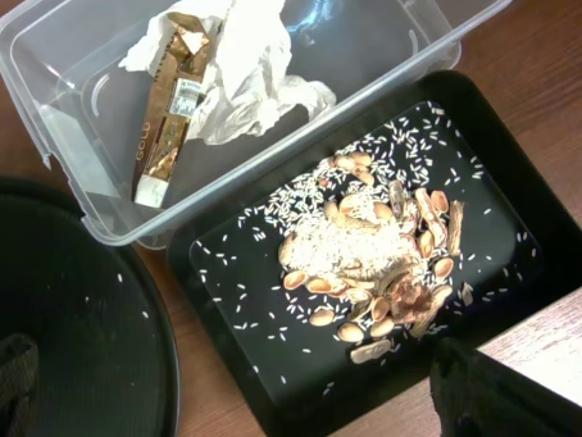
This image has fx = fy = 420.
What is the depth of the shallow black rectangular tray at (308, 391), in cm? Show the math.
Real size ≈ 27.3 cm
Edges: (217, 348), (529, 164)
Apparent size = √((529 − 217)² + (348 − 164)²) = 362 px
Distance = focal length × real size ÷ apparent size = 420 × 27.3 ÷ 362 = 31.7 cm
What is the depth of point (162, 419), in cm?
34.6
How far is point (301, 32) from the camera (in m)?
0.371
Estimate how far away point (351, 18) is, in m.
0.368
